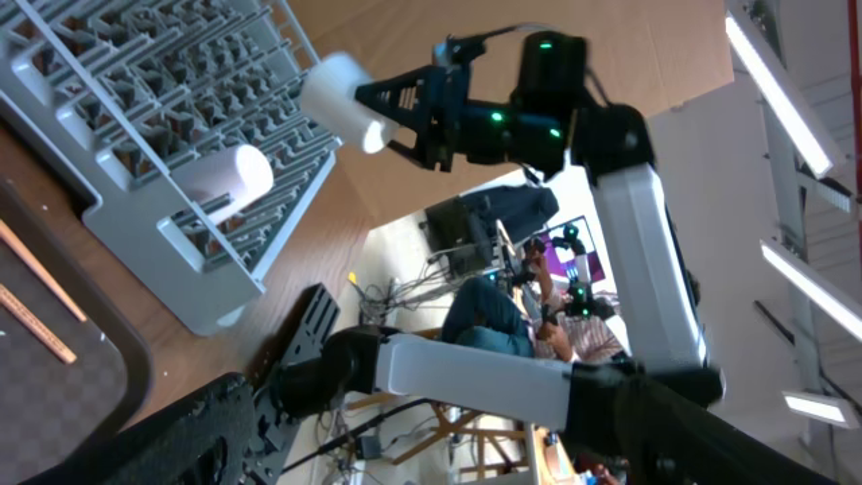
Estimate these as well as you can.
wrist cam up-down from the tool axis to the brown tray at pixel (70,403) ... down: 18.3 cm
side shift to align with the brown tray ... left: 27.7 cm
forward end effector travel left to the brown tray ... 17.1 cm
